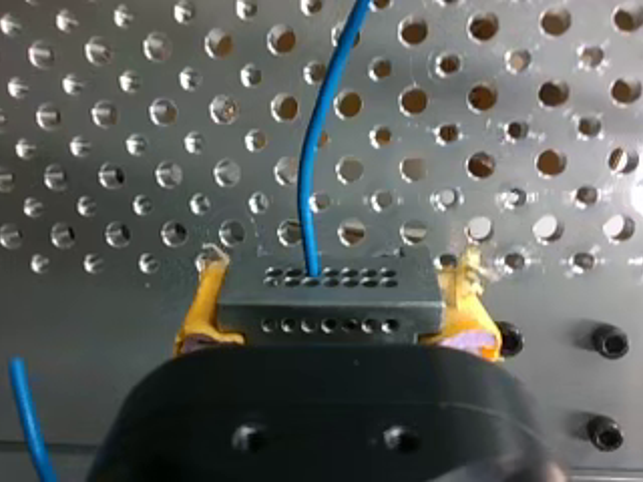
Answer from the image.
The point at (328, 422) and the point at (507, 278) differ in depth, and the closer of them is the point at (328, 422).
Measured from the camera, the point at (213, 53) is 19.2 centimetres away.
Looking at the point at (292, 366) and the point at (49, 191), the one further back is the point at (49, 191).
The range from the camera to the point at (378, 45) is 18.3 centimetres.
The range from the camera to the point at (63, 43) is 19.9 centimetres.
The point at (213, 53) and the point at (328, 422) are 14.7 centimetres apart.
